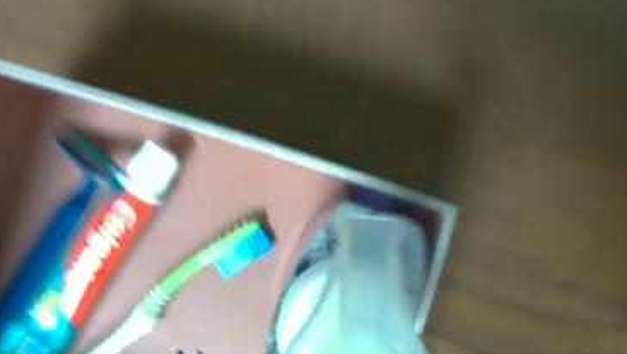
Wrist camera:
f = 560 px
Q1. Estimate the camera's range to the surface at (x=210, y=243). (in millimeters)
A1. 288 millimeters, roughly.

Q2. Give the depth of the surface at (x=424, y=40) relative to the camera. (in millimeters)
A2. That's 289 millimeters.

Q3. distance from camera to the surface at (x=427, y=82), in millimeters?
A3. Somewhere near 289 millimeters.

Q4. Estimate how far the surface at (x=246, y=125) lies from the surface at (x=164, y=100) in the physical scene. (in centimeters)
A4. 4 centimeters

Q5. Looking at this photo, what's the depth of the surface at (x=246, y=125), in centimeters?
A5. The depth is 29 centimeters.

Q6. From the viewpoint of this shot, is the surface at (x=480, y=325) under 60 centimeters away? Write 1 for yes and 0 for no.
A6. 1

